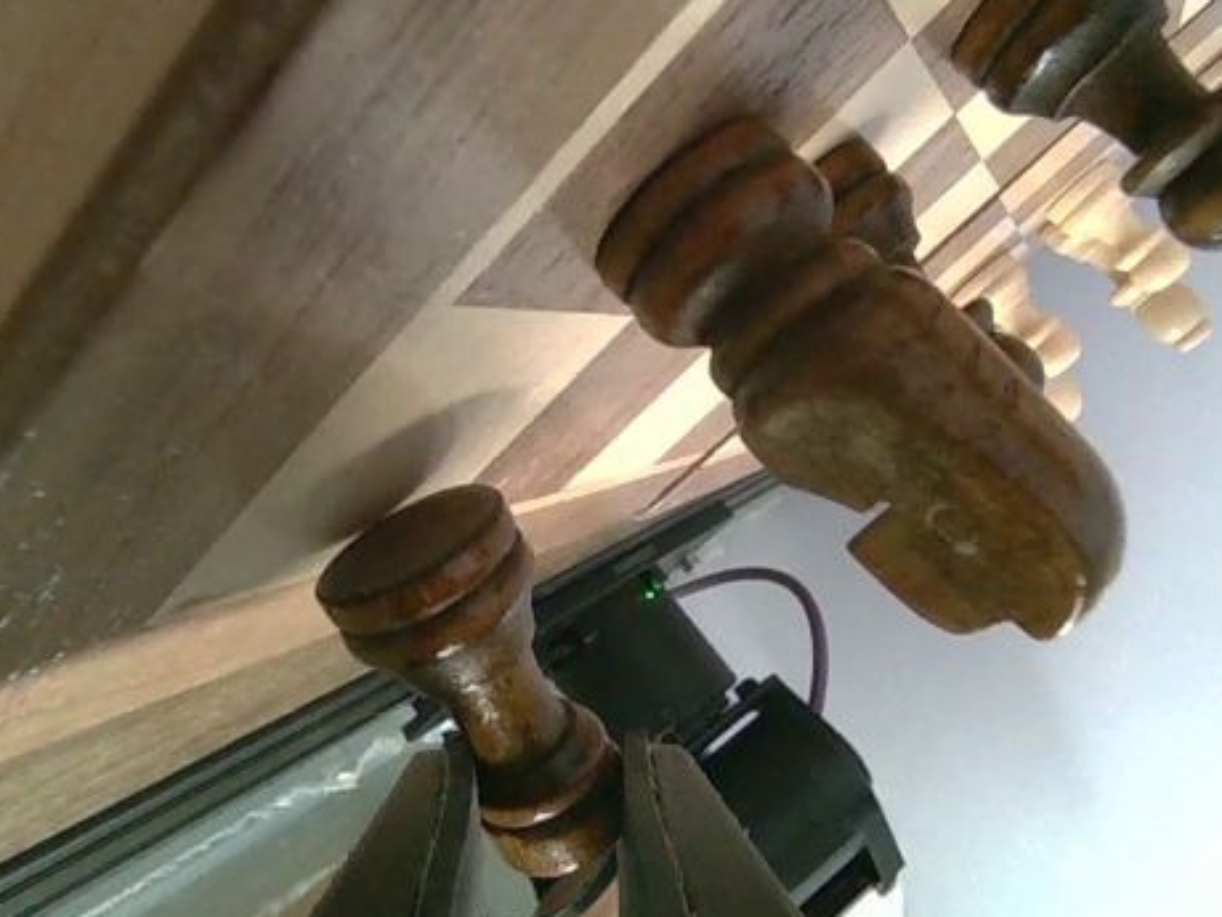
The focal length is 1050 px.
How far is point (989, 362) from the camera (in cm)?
6.4
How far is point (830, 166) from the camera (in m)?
0.089
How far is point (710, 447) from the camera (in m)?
0.179
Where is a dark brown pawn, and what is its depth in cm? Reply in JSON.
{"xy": [1061, 41], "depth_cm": 8.0}
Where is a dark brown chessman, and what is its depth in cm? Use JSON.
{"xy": [423, 599], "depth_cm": 7.9}
